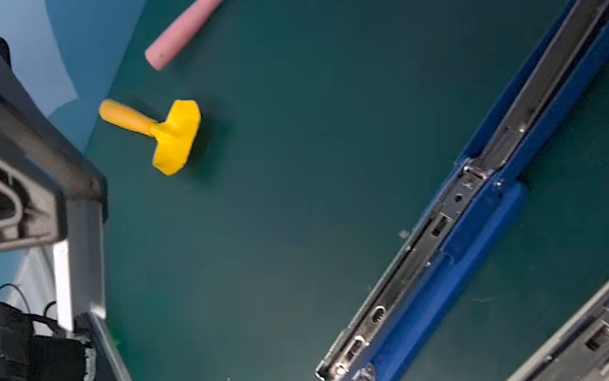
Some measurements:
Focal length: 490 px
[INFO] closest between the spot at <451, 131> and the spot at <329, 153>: The spot at <451, 131>.
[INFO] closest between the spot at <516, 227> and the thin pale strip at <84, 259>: The thin pale strip at <84, 259>.
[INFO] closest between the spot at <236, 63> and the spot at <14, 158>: The spot at <14, 158>.
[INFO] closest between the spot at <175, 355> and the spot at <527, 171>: The spot at <527, 171>.
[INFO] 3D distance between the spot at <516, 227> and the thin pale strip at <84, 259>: 0.227m.
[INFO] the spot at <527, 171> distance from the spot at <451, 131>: 0.049m.
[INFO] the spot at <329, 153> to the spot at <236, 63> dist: 0.159m.
